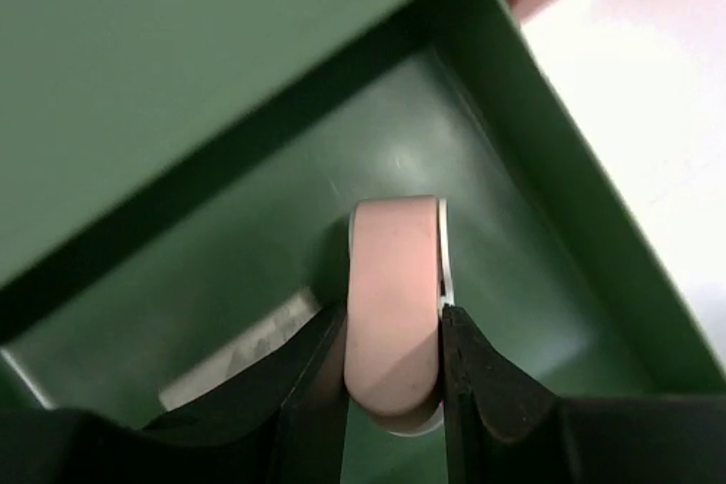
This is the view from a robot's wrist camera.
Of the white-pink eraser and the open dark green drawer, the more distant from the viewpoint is the open dark green drawer.
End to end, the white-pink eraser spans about 59 mm.
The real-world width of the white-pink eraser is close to 22 mm.
